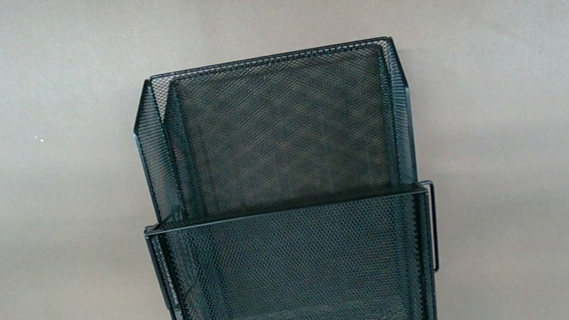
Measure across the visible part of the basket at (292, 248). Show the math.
Actual size ≈ 25.7 cm
Edge pixels: (151, 252), (433, 205)
Size in the image = √((433 - 151)² + (252 - 205)²) = 286 px
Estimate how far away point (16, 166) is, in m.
0.481
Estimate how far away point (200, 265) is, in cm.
44.0
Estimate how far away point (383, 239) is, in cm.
48.4
